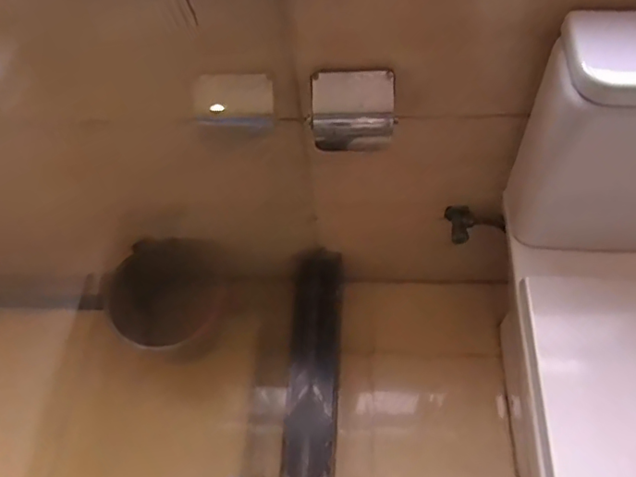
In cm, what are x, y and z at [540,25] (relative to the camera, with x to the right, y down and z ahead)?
(29.7, -28.4, 75.2)

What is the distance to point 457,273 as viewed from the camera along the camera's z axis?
1171mm

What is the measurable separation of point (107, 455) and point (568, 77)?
100.7cm

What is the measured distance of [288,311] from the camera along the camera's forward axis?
46.24 inches

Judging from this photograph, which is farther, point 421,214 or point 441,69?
point 421,214

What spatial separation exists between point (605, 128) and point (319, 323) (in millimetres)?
631

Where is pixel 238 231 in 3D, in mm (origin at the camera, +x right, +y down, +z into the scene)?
(-154, -13, 1078)

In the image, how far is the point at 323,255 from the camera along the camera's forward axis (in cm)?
112.4

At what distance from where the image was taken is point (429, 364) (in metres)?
1.218

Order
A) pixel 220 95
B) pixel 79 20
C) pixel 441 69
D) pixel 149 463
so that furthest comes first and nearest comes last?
pixel 149 463 > pixel 441 69 > pixel 220 95 > pixel 79 20

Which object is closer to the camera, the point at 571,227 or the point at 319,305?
the point at 571,227

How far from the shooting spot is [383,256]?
3.842 feet

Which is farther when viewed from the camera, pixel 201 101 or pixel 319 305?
pixel 319 305

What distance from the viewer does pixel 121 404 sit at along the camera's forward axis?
1.097 m

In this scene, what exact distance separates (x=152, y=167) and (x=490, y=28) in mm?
578

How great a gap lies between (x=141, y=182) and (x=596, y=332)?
762 mm

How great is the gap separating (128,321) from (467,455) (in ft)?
2.341

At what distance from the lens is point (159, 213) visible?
1.052m

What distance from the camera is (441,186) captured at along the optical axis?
3.439 feet

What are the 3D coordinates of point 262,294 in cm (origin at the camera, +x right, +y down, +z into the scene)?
(-11.7, 11.7, 117.1)

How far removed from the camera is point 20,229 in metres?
1.038

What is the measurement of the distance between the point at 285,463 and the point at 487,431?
401 mm

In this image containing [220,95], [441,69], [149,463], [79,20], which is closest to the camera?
[79,20]
